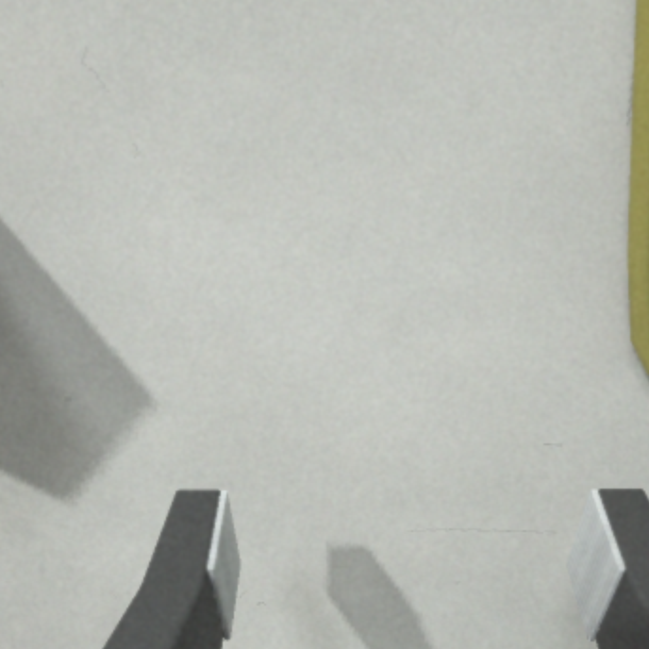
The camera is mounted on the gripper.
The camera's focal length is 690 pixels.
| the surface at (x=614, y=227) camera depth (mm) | 126 |
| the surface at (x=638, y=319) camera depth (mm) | 131 |
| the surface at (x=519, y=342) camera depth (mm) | 140 |
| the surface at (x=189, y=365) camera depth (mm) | 145 |
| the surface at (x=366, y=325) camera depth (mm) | 139 |
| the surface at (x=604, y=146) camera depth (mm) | 119 |
